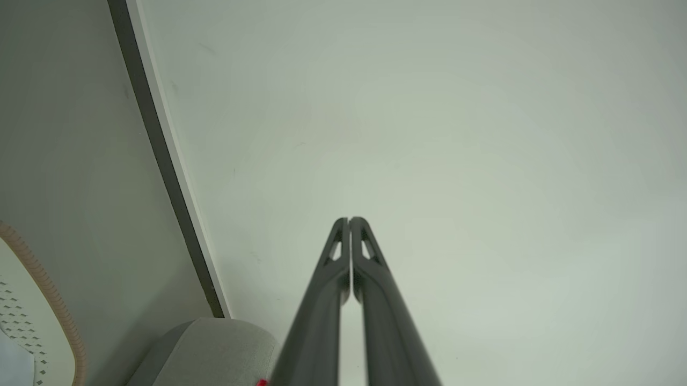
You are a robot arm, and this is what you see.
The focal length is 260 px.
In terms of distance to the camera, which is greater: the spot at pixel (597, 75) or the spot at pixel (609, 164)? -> The spot at pixel (609, 164).
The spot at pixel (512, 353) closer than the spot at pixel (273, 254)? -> No.
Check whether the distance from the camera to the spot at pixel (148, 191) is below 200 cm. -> Yes.
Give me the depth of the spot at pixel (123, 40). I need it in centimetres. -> 53.0 cm.
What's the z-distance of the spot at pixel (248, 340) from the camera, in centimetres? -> 64.1 cm.
